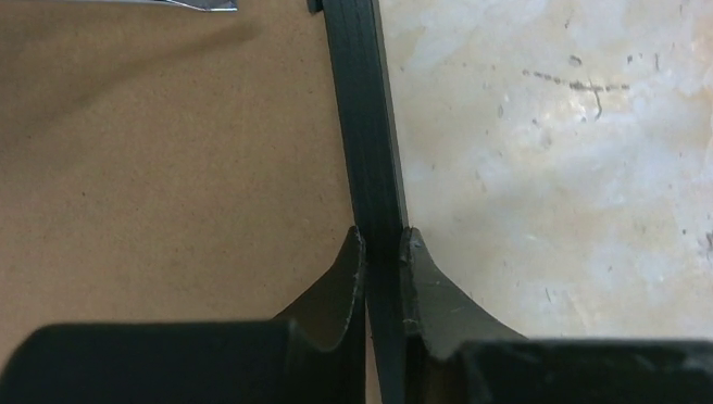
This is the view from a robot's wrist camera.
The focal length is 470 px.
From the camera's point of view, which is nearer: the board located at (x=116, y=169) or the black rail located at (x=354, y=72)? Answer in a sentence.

The black rail is closer.

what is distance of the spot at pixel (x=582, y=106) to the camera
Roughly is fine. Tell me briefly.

Maybe 6 inches.

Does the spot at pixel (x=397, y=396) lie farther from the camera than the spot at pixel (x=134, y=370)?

Yep

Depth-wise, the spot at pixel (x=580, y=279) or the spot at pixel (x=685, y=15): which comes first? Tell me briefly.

The spot at pixel (x=685, y=15), I think.

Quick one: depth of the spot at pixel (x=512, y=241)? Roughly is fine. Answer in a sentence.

Its depth is about 6 inches.

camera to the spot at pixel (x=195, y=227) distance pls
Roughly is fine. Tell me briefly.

Estimated at 7 inches.

